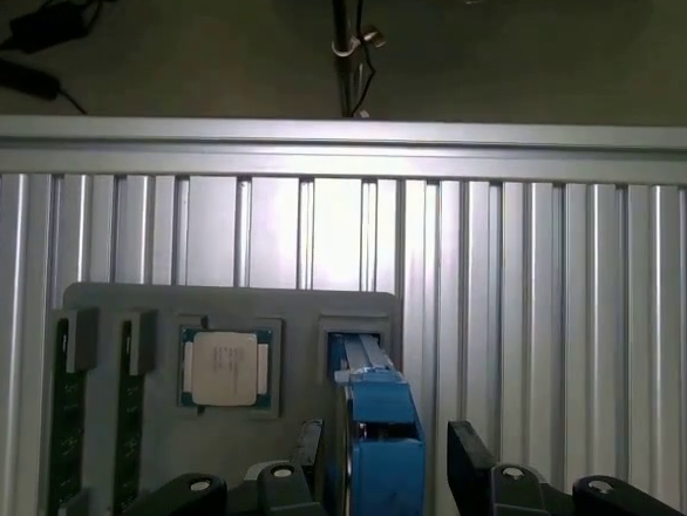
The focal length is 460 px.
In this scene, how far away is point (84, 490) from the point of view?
27.2cm

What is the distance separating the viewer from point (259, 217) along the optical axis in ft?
0.95

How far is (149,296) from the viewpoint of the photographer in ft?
0.92

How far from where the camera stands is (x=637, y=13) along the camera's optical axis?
112.3 cm

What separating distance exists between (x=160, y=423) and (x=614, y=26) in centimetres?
133.5

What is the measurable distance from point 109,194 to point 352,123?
16.0 cm

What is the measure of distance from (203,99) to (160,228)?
3.075 ft

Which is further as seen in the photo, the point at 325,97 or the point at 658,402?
the point at 325,97

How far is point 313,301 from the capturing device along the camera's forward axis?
0.914 ft

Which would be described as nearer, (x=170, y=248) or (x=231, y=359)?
(x=231, y=359)

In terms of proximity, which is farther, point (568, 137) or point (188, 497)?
point (568, 137)

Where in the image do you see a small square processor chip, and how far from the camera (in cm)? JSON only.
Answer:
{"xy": [224, 367], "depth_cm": 26.4}

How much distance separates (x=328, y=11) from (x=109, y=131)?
99.7 cm

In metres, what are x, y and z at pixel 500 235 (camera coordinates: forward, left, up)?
(0.289, -0.099, 0.014)

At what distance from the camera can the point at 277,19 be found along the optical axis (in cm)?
113.0

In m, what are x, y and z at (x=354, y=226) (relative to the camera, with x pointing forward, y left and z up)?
(0.290, -0.007, 0.020)

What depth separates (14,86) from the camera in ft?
3.71

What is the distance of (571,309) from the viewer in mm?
286
